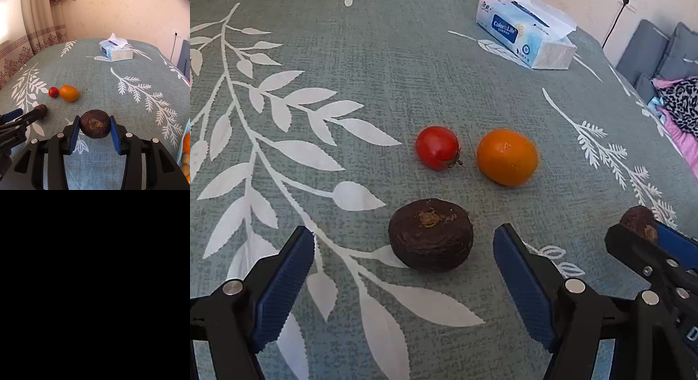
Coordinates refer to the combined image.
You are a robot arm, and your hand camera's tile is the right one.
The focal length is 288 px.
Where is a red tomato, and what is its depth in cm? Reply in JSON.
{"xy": [437, 147], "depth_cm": 17.2}
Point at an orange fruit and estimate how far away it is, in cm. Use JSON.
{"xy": [506, 156], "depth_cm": 17.0}
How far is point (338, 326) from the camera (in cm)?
11.0
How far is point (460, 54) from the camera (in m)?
0.292
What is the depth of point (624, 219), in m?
0.122
